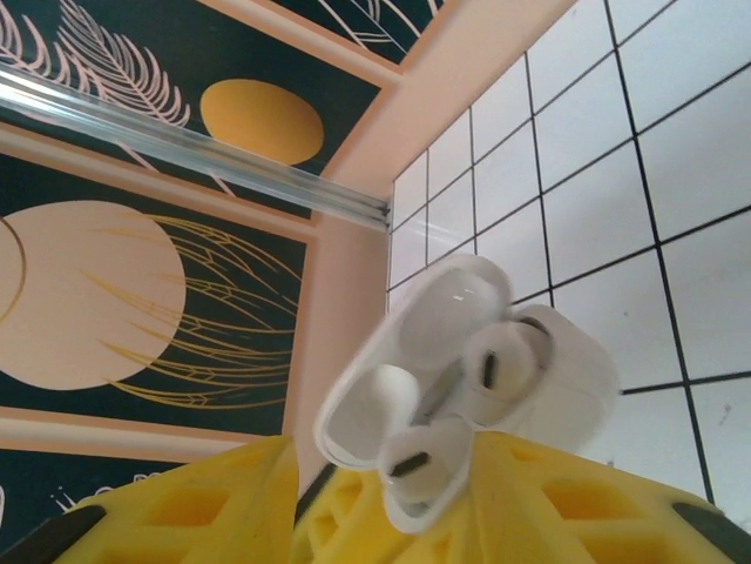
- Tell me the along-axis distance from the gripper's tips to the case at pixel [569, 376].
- ~0.9 centimetres
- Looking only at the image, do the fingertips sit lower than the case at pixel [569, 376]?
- yes
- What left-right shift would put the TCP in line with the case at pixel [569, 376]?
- 3.8 centimetres right
